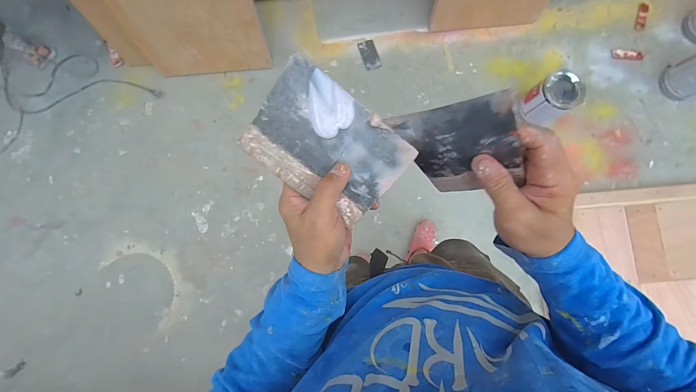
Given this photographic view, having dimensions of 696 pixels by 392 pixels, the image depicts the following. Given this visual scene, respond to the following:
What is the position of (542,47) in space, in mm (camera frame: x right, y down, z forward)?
(901, -689, 1413)

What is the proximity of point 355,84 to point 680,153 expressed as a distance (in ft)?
4.718

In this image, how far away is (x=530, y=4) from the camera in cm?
132.4

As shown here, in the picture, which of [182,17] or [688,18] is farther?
[688,18]

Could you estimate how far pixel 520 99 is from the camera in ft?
4.376

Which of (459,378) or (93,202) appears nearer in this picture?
(459,378)

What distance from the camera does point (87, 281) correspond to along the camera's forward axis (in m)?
1.299

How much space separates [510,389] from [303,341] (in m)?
0.187

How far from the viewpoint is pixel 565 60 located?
1.400 meters

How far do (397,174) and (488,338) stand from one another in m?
0.171

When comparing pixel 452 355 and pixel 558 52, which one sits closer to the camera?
pixel 452 355

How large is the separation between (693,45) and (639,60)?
8.95 inches

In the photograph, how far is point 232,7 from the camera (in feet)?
3.765

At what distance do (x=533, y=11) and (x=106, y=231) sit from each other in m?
2.098

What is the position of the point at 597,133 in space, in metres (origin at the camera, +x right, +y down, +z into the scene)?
(1.140, -0.285, 1.391)

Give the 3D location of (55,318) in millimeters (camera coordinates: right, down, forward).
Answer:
(-1204, 505, 1254)

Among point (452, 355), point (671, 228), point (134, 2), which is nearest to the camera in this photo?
point (452, 355)

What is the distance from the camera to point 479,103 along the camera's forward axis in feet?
0.704

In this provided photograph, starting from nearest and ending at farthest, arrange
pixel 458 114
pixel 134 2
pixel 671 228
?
1. pixel 458 114
2. pixel 134 2
3. pixel 671 228

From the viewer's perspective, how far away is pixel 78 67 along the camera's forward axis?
1.431m

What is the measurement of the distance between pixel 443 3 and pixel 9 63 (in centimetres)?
197.6

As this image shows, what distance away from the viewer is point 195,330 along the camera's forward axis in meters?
1.243

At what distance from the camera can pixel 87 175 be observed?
4.315 ft
